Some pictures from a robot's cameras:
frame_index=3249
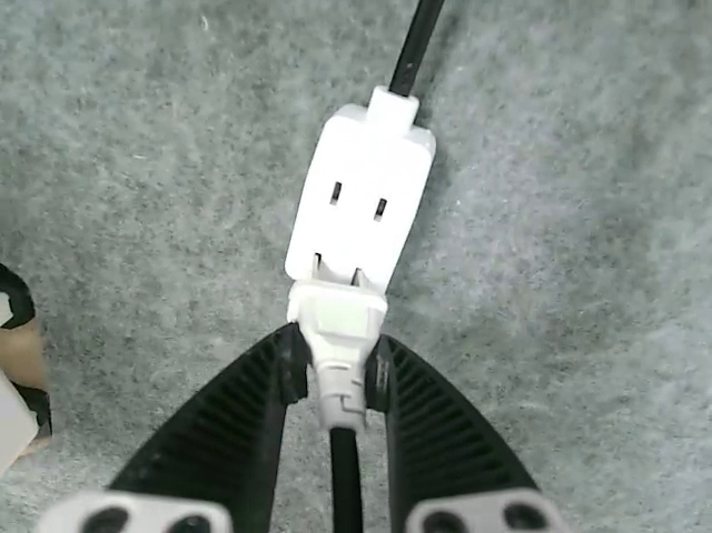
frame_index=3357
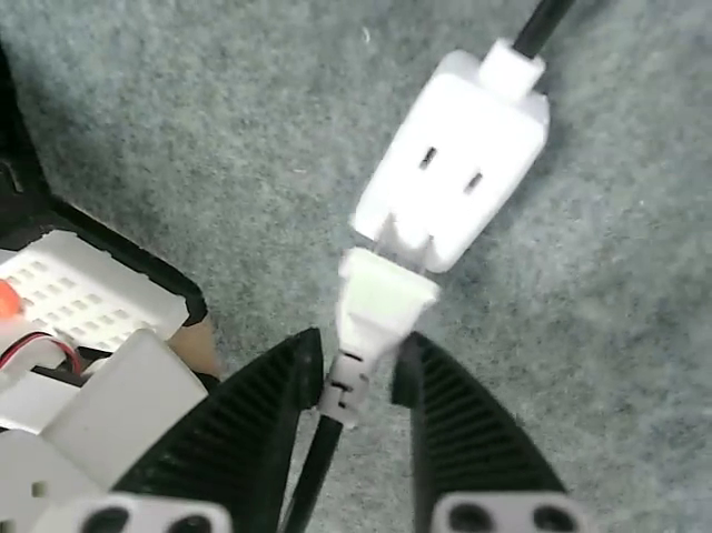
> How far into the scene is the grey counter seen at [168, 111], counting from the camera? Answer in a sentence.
The photo places the grey counter seen at [168, 111] at a depth of 14.9 cm.
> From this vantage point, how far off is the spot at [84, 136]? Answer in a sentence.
The depth of the spot at [84, 136] is 16.3 cm.
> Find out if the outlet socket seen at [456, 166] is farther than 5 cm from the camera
Yes
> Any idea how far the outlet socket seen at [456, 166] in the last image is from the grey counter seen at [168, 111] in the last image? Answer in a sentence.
The direct distance between the outlet socket seen at [456, 166] in the last image and the grey counter seen at [168, 111] in the last image works out to 8.9 cm.
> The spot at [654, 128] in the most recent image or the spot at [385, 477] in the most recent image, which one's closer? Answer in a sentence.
Of the spot at [385, 477] in the most recent image and the spot at [654, 128] in the most recent image, the shallower in depth is the spot at [654, 128] in the most recent image.
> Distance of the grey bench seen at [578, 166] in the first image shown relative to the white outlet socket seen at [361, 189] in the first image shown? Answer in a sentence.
From the white outlet socket seen at [361, 189] in the first image shown to the grey bench seen at [578, 166] in the first image shown it is 5.8 cm.
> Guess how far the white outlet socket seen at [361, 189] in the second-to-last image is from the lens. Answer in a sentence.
From where the picture was taken, the white outlet socket seen at [361, 189] in the second-to-last image is about 12.8 cm away.
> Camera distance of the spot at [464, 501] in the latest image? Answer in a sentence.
The photo places the spot at [464, 501] in the latest image at a depth of 7.6 cm.
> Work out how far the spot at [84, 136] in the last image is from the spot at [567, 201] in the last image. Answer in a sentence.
The spot at [567, 201] in the last image lies at a distance from the spot at [84, 136] in the last image of about 14.9 cm.
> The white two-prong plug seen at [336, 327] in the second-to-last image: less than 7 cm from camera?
No
